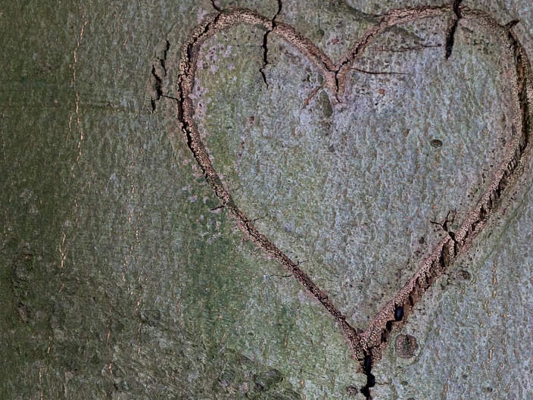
By my estimate, the point at (238, 102) is 37 cm from the camera.
From where the picture was taken, the point at (184, 264) is about 37 cm away.
The real-world distance between the bark crack at pixel (268, 35) and the carved heart at pixel (338, 92) is approximately 4 cm.
The depth of the carved heart at pixel (338, 92) is 36 cm.
